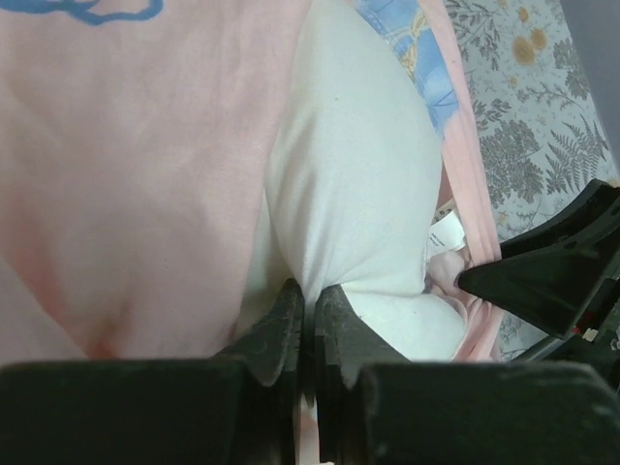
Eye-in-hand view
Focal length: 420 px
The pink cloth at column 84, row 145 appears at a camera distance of 146 mm.
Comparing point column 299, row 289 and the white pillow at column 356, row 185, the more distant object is the white pillow at column 356, row 185.
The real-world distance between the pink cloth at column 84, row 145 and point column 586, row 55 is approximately 697 mm.
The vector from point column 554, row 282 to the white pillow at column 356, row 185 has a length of 193 mm.
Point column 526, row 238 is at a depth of 306 mm.
